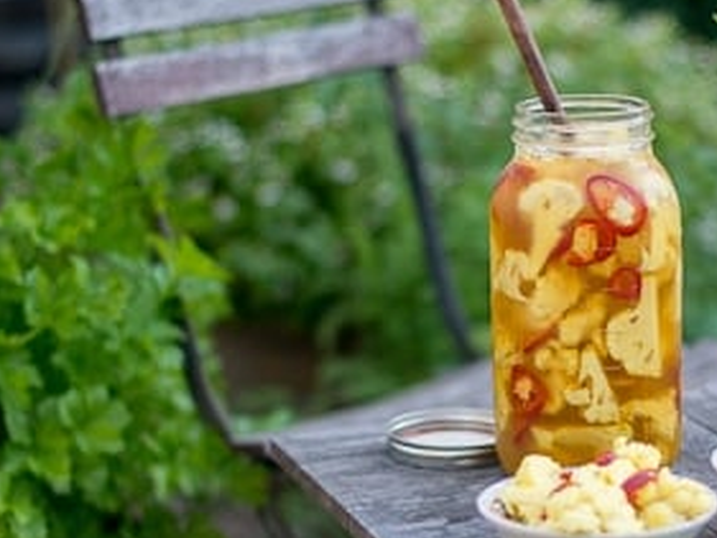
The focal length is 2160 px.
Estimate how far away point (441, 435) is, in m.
2.566
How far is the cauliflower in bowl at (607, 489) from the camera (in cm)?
206.6
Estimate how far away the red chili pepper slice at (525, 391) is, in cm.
233.8
